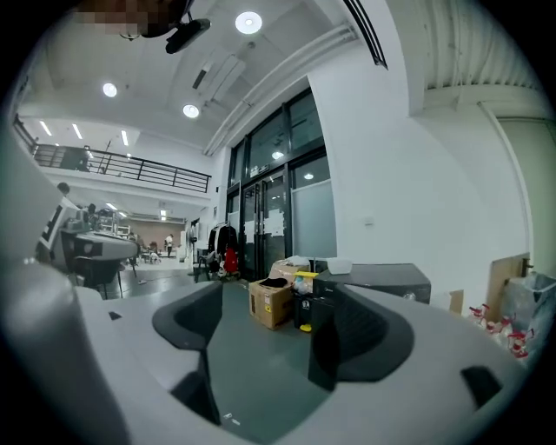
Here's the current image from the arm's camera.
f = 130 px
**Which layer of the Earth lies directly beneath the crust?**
The mantle lies directly beneath the Earth's crust.

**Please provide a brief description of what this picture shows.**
The picture is a wide-angle view past dark gripper jaws into a bright, white-walled indoor space with tall dark-framed glass doors, boxes, and an upper level with a railing.

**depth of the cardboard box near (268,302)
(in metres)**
1.29 m

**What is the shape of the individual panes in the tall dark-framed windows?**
Roughly rectangular

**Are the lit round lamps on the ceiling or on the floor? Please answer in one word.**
Ceiling

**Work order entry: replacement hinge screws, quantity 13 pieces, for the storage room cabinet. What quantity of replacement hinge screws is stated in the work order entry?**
The work order entry states a quantity of 13 pieces.

